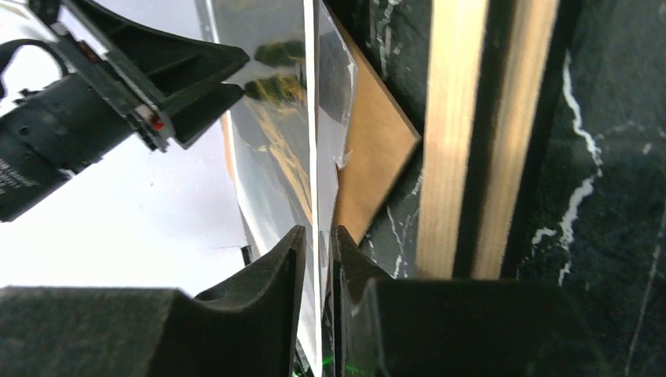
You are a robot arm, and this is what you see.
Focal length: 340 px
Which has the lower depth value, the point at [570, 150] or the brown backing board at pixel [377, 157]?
Looks like the point at [570, 150].
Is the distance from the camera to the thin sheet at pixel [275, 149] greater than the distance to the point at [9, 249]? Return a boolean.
false
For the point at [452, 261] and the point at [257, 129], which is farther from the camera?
The point at [257, 129] is the more distant one.
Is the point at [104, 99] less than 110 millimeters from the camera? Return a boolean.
false
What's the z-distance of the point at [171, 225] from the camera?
Around 596 millimeters.
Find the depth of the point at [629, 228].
Maybe 69 millimeters.
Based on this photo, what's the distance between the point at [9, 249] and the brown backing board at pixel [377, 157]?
Best guess: 626 millimeters.
